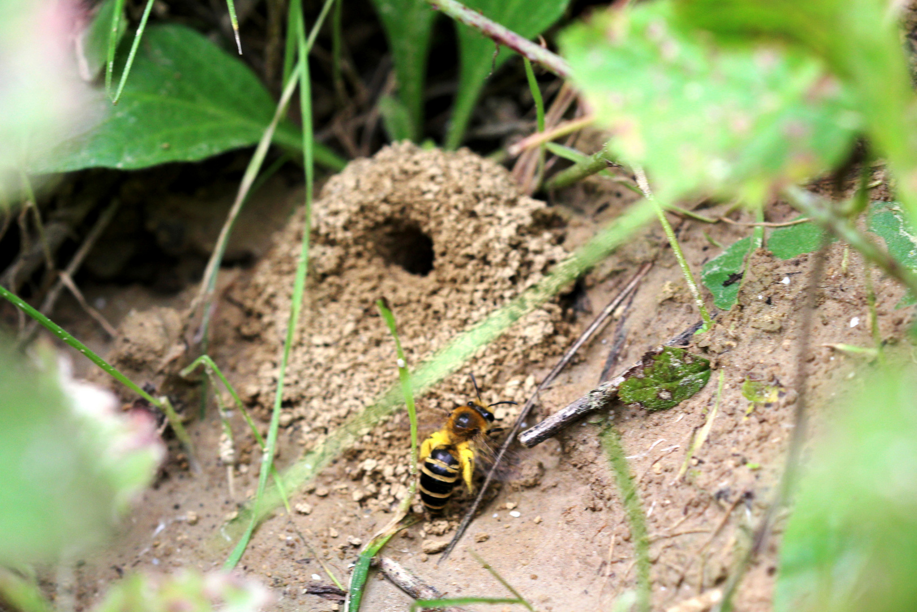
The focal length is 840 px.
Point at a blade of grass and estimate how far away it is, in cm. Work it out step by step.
Location: (466, 346)
Edge pixels: (254, 508), (650, 205)
Size in the image = √((650 − 254)² + (508 − 205)²) = 499 px
Real size ≈ 6.2 cm
Depth = focal length × real size ÷ size in the image = 840 × 6.2 ÷ 499 = 10.4 cm
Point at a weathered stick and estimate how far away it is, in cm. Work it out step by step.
Location: (592, 398)
Edge pixels: (523, 444), (702, 323)
Size in the image = √((702 − 523)² + (444 − 323)²) = 216 px
Real size ≈ 2.4 cm
Depth = focal length × real size ÷ size in the image = 840 × 2.4 ÷ 216 = 9.3 cm
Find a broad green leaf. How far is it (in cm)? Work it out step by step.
Location: (176, 110)
Edge pixels: (30, 165), (264, 91)
Size in the image = √((264 − 30)² + (165 − 91)²) = 245 px
Real size ≈ 3.6 cm
Depth = focal length × real size ÷ size in the image = 840 × 3.6 ÷ 245 = 12.3 cm
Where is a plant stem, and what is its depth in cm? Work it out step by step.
Location: (676, 250)
Edge pixels: (637, 166), (711, 327)
Size in the image = √((711 − 637)² + (327 − 166)²) = 177 px
Real size ≈ 1.9 cm
Depth = focal length × real size ÷ size in the image = 840 × 1.9 ÷ 177 = 9.0 cm
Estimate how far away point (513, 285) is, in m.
0.107
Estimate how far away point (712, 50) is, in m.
0.060
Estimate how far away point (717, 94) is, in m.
0.060
